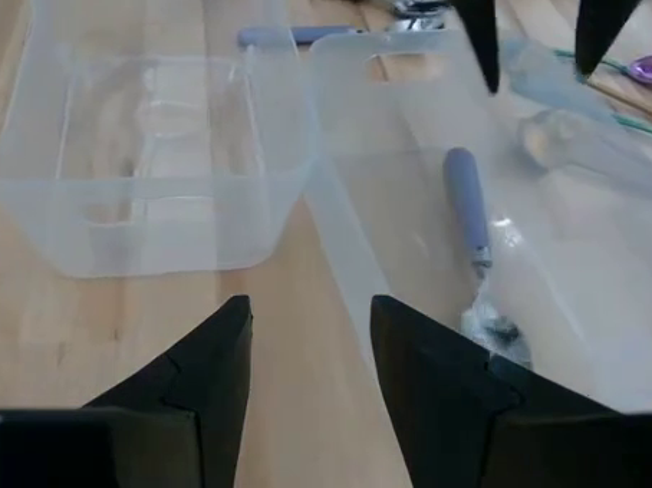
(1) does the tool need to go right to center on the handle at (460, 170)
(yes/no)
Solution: yes
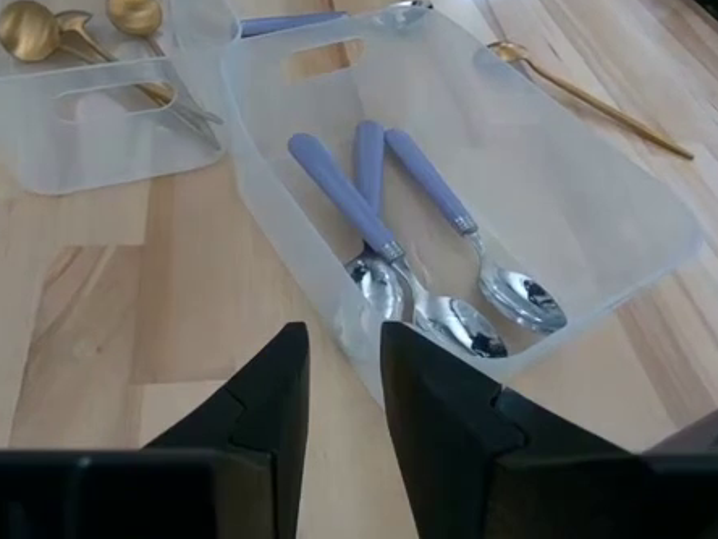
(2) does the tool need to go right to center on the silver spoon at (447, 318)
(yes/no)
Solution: yes
